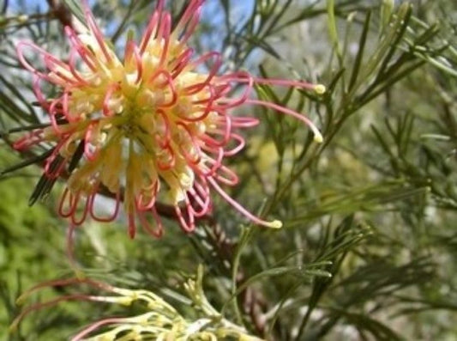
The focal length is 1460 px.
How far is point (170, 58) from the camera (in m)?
0.36
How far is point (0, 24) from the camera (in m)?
0.44
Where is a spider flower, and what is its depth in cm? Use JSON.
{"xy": [148, 318], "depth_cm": 38.1}
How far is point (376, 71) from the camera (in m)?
0.43
